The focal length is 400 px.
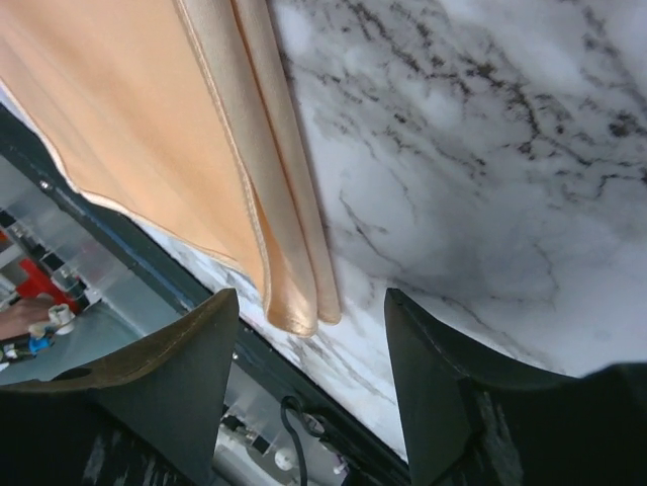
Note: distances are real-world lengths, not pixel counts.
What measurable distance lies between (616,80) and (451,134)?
3.2 cm

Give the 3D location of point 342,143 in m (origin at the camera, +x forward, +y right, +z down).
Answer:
(0.115, 0.005, -0.029)

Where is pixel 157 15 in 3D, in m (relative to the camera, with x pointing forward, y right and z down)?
(0.117, -0.051, -0.068)

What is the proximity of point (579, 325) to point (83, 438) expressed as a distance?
0.117 m

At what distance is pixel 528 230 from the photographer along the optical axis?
0.321ft

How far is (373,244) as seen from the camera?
0.459 ft

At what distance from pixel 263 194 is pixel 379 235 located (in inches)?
1.60

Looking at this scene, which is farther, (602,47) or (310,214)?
(310,214)

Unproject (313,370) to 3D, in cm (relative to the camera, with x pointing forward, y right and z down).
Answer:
(28.5, -0.9, 9.0)

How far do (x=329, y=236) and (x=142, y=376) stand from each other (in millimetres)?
92

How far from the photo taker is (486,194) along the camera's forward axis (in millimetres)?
98

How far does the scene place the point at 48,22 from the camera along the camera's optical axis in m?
0.160

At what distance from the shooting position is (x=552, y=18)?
66mm

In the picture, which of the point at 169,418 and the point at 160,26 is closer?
the point at 169,418

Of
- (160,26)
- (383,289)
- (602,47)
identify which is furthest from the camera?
(383,289)

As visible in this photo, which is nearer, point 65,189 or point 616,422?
point 616,422

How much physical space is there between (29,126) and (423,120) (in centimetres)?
30.3

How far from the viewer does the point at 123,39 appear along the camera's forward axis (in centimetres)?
13.6

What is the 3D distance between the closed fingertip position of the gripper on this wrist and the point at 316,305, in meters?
0.029

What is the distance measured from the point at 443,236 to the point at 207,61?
8.0 cm

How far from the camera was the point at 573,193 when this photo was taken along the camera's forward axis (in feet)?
0.278

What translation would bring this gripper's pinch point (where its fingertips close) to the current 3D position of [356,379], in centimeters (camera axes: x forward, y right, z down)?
(9.7, 2.5, 6.3)

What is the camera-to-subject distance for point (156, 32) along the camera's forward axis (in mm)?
122

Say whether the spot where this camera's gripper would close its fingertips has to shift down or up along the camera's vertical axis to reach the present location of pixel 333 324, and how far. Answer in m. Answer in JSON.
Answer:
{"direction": "down", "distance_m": 0.020}

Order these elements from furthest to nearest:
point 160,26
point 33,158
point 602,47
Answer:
point 33,158
point 160,26
point 602,47

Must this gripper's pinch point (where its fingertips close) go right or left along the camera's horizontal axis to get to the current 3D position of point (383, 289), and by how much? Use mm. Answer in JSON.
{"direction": "right", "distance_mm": 29}

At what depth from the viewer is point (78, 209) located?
0.363 m
